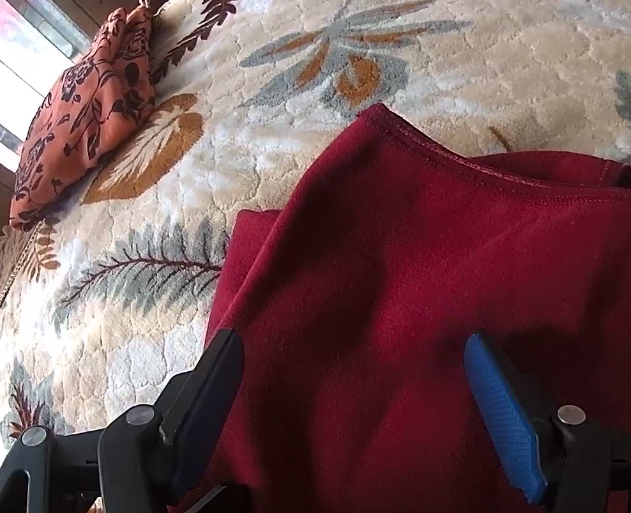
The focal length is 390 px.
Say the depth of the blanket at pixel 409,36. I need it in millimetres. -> Roughly 229mm from the viewpoint.
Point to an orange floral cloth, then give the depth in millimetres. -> 89,119, 334mm
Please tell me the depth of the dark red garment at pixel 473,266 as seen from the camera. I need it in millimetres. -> Somewhere near 133mm.
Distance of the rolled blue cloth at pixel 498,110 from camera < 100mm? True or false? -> I can't tell, because I don't see any rolled blue cloth.
